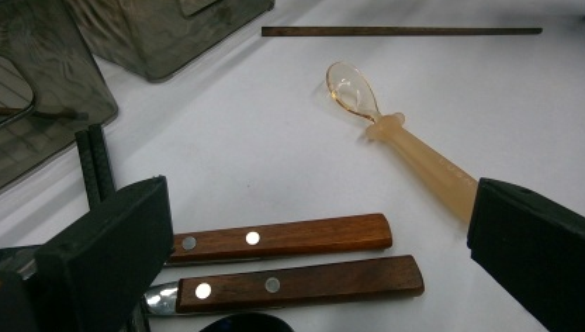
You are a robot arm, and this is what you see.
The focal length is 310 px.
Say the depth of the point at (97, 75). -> 16.8 centimeters.
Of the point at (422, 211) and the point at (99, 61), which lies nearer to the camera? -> The point at (422, 211).
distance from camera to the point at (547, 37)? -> 27.5 centimeters.
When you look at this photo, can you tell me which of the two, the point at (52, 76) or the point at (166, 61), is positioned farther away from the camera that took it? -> The point at (166, 61).
